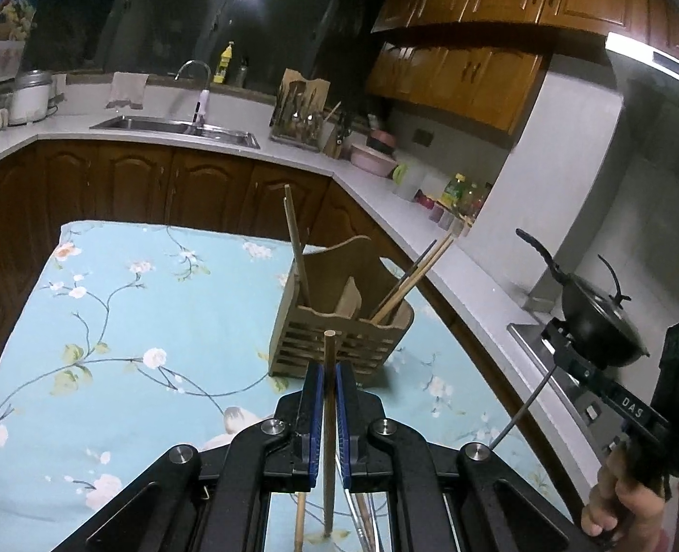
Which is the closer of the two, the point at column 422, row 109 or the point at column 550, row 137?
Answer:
The point at column 550, row 137 is closest.
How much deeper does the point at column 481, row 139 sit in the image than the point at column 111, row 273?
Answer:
87.7 centimeters behind.
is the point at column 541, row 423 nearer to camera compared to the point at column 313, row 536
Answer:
no
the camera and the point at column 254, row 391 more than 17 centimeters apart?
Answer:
yes
